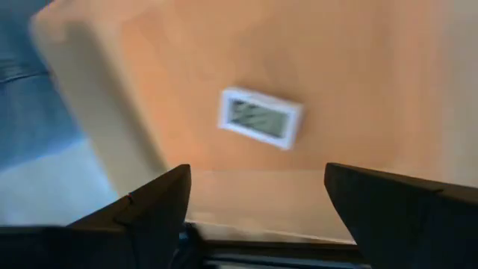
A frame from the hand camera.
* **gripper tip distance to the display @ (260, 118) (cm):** 9
